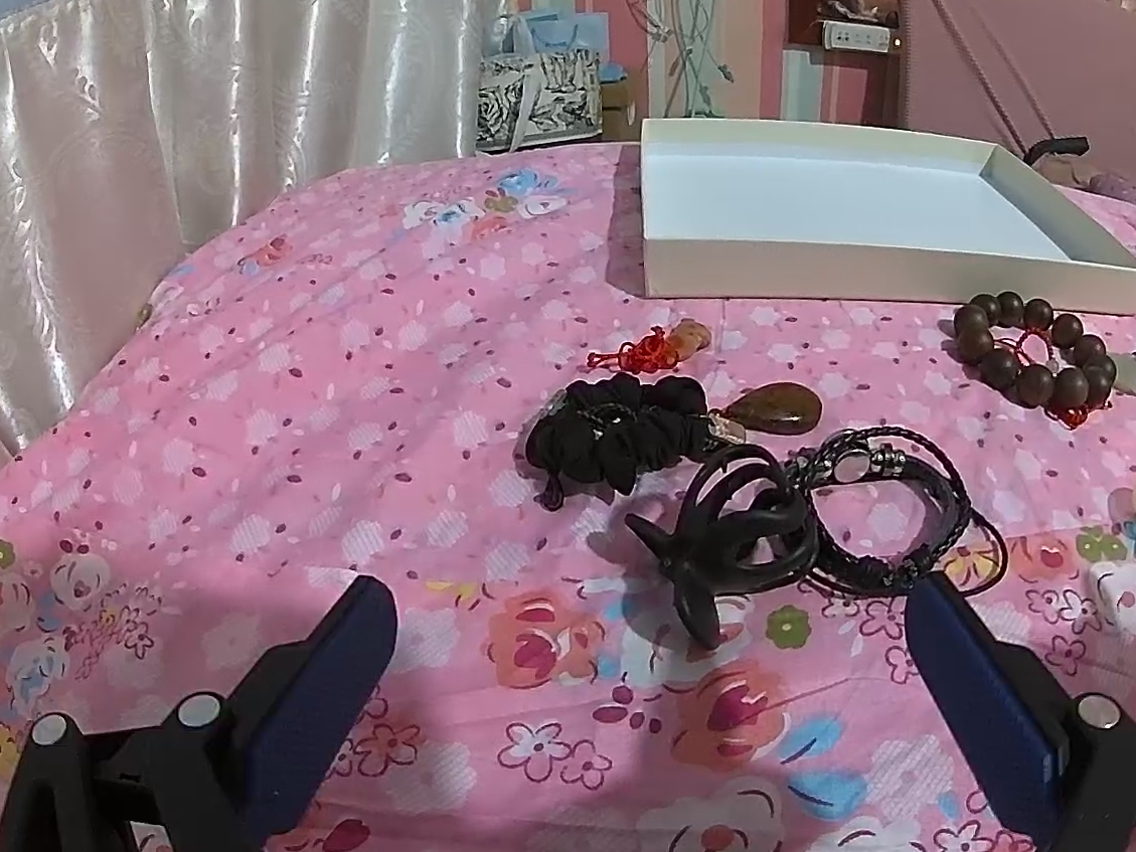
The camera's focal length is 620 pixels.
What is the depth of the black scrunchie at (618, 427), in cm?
23.2
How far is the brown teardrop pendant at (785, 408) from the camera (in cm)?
25.1
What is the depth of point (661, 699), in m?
0.160
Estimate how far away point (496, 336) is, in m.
0.293
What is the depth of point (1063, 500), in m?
0.208
